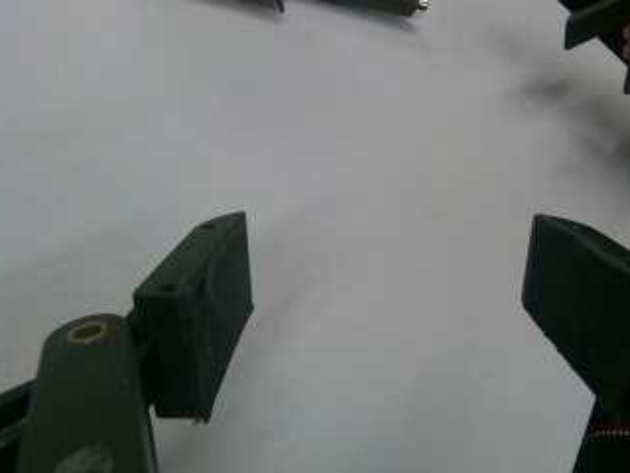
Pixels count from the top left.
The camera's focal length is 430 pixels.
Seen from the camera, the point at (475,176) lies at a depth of 24.4 cm.
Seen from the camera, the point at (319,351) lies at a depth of 15.3 cm.
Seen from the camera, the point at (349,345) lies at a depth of 15.9 cm.
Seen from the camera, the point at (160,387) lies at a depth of 7.2 cm.
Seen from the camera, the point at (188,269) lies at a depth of 7.4 cm.
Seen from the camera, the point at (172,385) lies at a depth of 7.2 cm.
